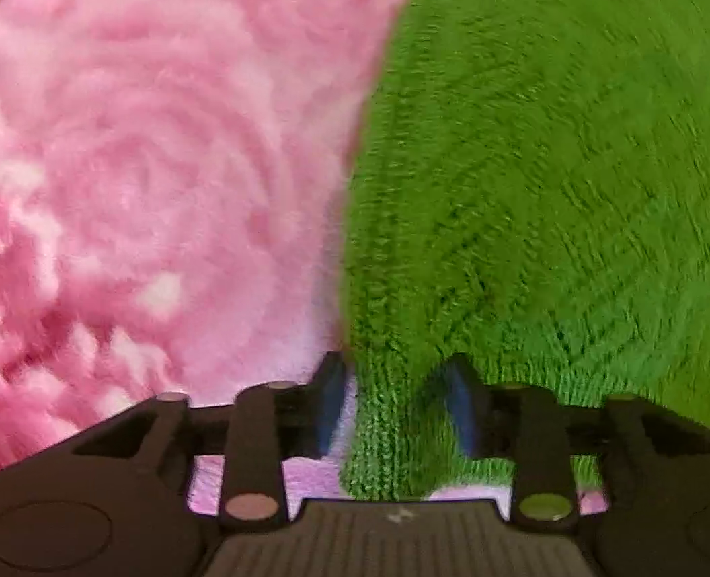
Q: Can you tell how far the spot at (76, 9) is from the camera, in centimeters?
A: The depth is 15 centimeters.
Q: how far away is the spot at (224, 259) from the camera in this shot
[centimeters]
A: The spot at (224, 259) sits about 16 centimeters away.
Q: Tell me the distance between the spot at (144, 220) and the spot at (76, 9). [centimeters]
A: 9 centimeters or so.
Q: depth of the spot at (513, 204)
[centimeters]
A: 18 centimeters, roughly.
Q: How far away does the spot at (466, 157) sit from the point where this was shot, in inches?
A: About 7 inches from the camera.
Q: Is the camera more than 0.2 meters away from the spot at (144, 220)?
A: no
